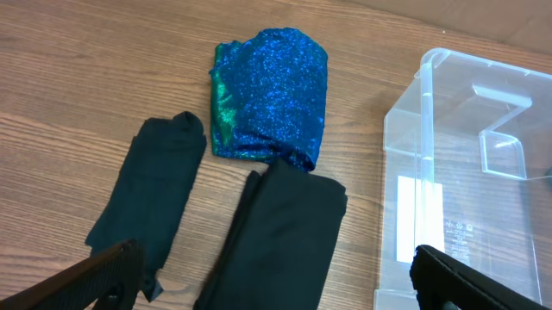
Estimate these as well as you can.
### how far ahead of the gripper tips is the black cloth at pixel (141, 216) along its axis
20.4 centimetres

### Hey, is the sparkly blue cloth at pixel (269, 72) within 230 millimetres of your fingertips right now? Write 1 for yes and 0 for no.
0

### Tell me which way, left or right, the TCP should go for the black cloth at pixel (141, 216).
left

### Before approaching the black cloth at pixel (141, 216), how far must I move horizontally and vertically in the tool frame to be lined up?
left 16.7 centimetres, down 14.6 centimetres

